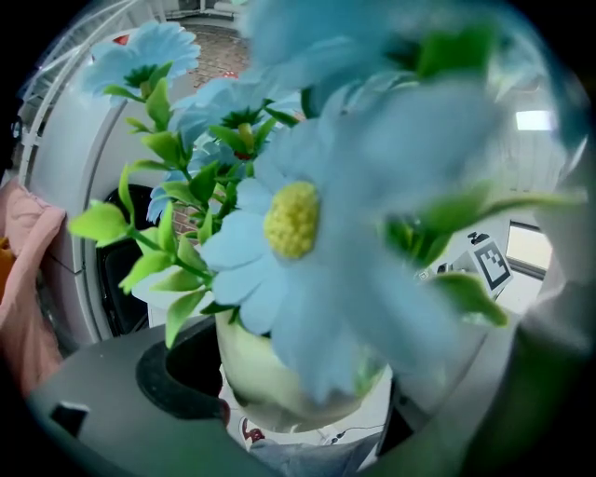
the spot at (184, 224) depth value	28.5 inches
